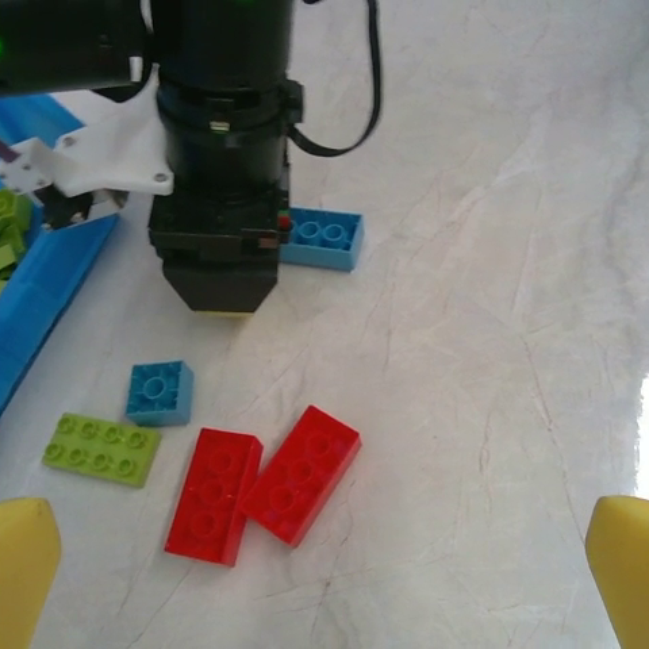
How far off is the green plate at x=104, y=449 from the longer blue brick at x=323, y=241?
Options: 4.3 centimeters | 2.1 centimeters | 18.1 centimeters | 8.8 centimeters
18.1 centimeters
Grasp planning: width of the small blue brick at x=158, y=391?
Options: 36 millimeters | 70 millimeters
36 millimeters
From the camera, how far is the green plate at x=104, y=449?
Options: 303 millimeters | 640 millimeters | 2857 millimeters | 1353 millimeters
303 millimeters
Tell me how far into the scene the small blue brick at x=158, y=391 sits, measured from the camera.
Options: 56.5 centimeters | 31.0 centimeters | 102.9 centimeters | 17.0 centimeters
31.0 centimeters
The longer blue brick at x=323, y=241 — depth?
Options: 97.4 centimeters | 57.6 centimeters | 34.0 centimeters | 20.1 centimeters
34.0 centimeters
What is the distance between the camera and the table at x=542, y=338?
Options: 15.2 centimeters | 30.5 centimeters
30.5 centimeters
